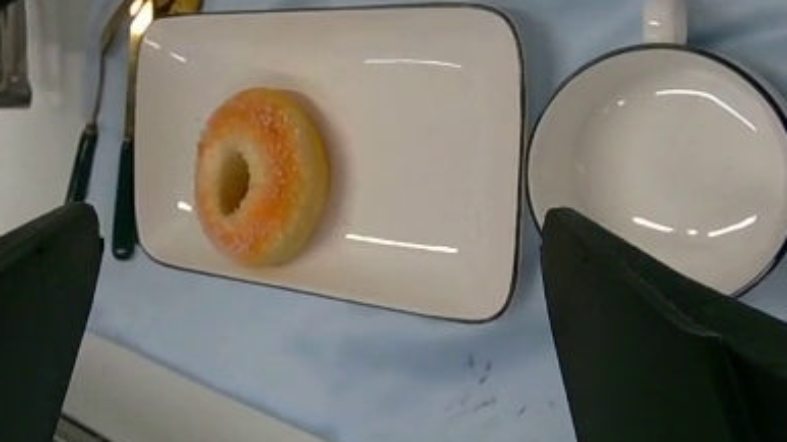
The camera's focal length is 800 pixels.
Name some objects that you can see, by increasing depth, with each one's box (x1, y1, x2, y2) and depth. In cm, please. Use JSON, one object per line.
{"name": "white rectangular plate", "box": [135, 6, 524, 322], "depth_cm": 40.5}
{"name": "donut", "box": [194, 88, 328, 267], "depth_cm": 43.0}

